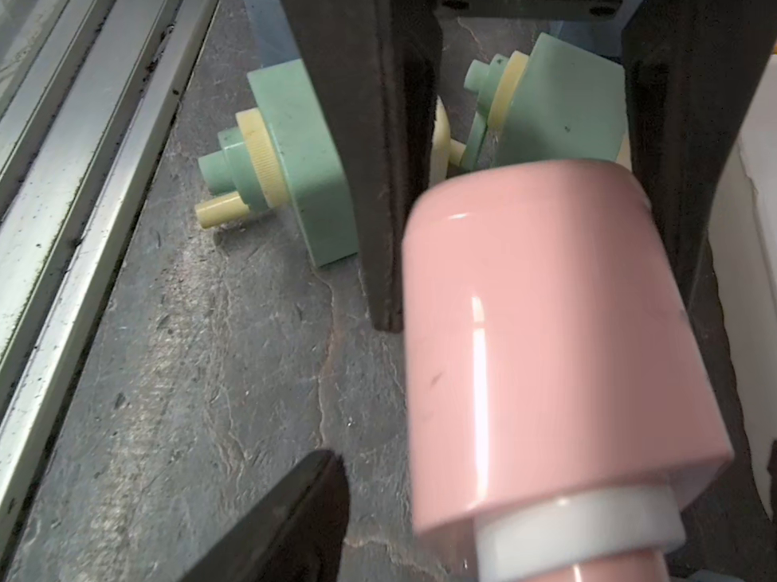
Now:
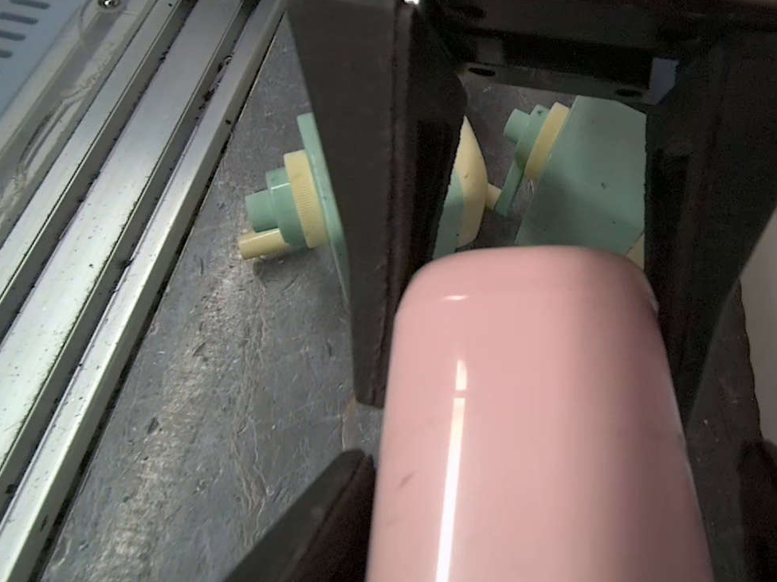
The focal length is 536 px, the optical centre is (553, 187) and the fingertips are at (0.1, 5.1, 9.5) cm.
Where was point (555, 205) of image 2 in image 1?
[520, 151]
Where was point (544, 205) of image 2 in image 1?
[510, 153]
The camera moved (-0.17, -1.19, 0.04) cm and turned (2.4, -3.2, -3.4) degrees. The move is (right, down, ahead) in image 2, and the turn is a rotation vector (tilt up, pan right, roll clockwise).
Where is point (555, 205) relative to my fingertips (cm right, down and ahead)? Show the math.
In image 1: (520, 151)
Lens distortion: small, but non-square pixels can throw off triangulation
Depth by eye ≈ 23.5 cm
Right of the camera = (x − centre x) × depth / focal length = (555 − 553) × 23.5 / 536 = 0.1 cm
Down from the camera = (y − centre y) × depth / focal length = (205 − 187) × 23.5 / 536 = 0.8 cm
From the fingertips = (right, down, depth) − fingertips = (0.1, 0.8, 23.5) − (0.1, 5.1, 9.5) = (0.0, -4.3, 14.0) cm
Between the fingers? no
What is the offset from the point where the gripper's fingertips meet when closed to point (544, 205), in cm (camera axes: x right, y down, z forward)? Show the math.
In image 1: (510, 153)
Lens distortion: small, but non-square pixels can throw off triangulation
Depth by eye ≈ 23.8 cm
Right of the camera = (x − centre x) × depth / focal length = (544 − 553) × 23.8 / 536 = -0.4 cm
Down from the camera = (y − centre y) × depth / focal length = (205 − 187) × 23.8 / 536 = 0.8 cm
From the fingertips = (right, down, depth) − fingertips = (-0.4, 0.8, 23.8) − (0.1, 5.1, 9.5) = (-0.5, -4.3, 14.3) cm
Between the fingers? no
